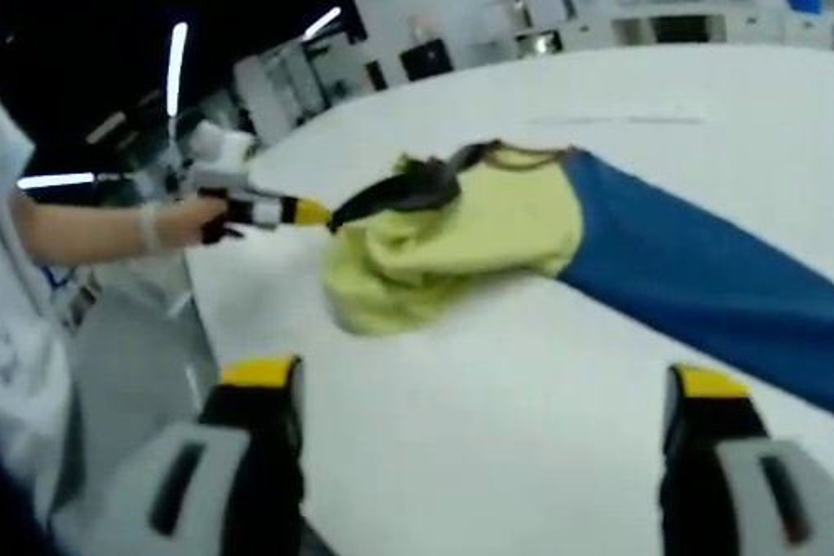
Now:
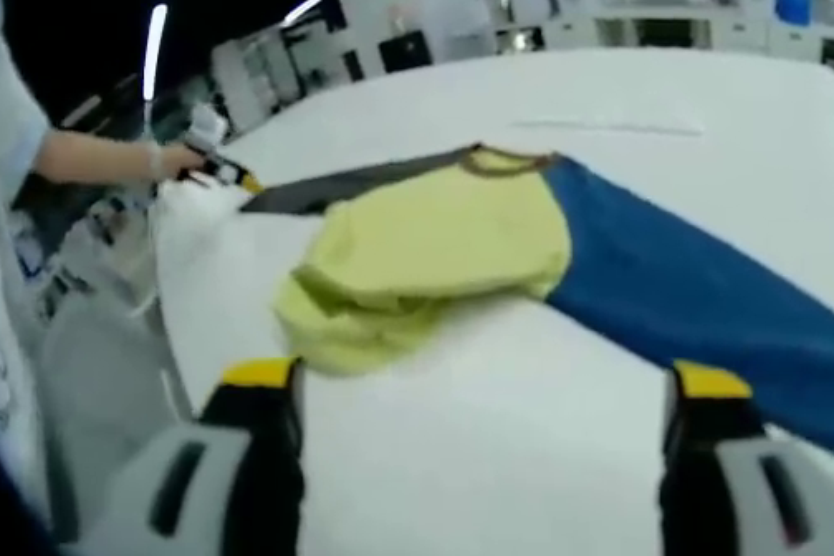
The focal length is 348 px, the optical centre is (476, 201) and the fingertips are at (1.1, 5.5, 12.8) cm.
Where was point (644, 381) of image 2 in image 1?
[648, 352]
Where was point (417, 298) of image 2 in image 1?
[440, 274]
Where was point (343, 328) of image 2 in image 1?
[372, 298]
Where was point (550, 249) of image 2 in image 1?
[563, 231]
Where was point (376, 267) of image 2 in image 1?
[403, 245]
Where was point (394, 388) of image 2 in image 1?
[416, 353]
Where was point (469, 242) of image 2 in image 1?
[488, 226]
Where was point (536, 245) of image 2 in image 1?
[551, 229]
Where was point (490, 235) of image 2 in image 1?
[508, 221]
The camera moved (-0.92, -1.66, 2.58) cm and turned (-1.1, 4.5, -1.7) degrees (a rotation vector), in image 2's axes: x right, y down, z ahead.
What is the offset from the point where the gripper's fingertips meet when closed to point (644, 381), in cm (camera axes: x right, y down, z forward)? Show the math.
Match in image 1: (648, 352)
Lens distortion: too large to triangulate
Depth ≈ 16.9 cm
Right of the camera ≈ 9.9 cm
Down from the camera ≈ 10.7 cm
Offset = (right, down, depth) − fingertips = (9.9, 10.7, 16.9) − (1.1, 5.5, 12.8) = (8.8, 5.2, 4.1) cm
Between the fingers? no
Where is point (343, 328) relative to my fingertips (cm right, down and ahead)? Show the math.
Match in image 1: (372, 298)
Lens distortion: too large to triangulate
Depth ≈ 23.0 cm
Right of the camera ≈ -9.8 cm
Down from the camera ≈ 9.4 cm
Offset = (right, down, depth) − fingertips = (-9.8, 9.4, 23.0) − (1.1, 5.5, 12.8) = (-10.9, 3.9, 10.2) cm
Between the fingers? no
